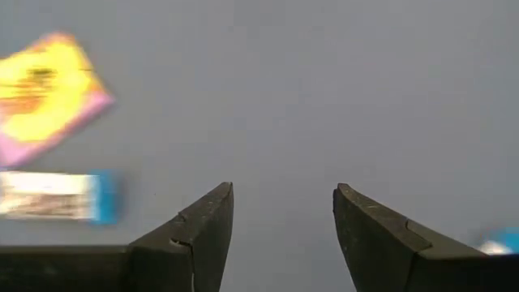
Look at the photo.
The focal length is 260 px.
How much reach is still needed along the approach axis to get level with the yellow square packet at pixel [47, 92], in meters? 0.091
What's the left-right separation from the fingertips to the yellow square packet at pixel [47, 92], in meters? 0.163 to the left
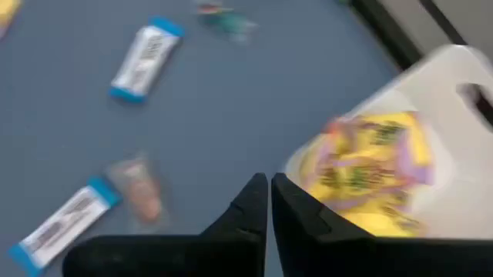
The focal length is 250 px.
How much reach is still needed along the approach axis to get level with the white bin at pixel [431, 115], in meters? 0.155
What's the left-right separation from the fingertips to the white bin at pixel [431, 115], in meters? 0.181 to the right
